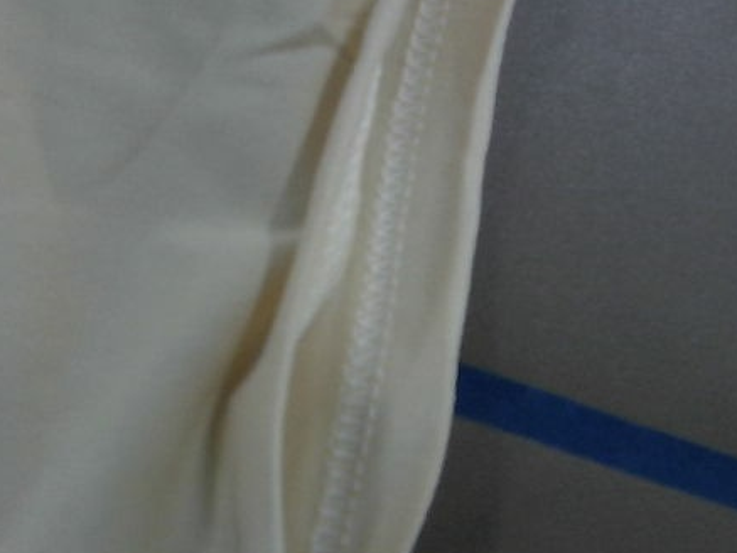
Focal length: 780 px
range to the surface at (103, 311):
6 in
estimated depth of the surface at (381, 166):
6 in
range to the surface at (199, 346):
6 in
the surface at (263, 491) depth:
6 in
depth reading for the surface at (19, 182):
6 in
